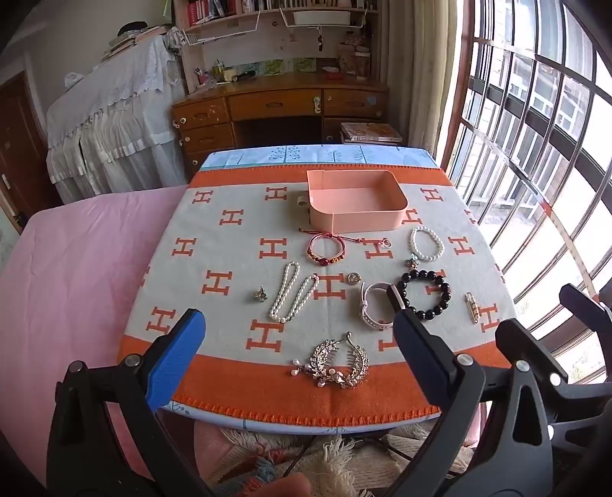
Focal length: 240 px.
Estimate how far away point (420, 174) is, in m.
0.527
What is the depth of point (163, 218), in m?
0.655
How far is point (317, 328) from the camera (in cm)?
29.8
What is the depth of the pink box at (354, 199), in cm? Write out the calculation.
True size ≈ 18.7 cm
Edges: (309, 202), (405, 197)
Apparent size = √((405 - 309)² + (202 - 197)²) = 96 px
Depth = focal length × true size / apparent size = 240 × 18.7 / 96 = 46.8 cm
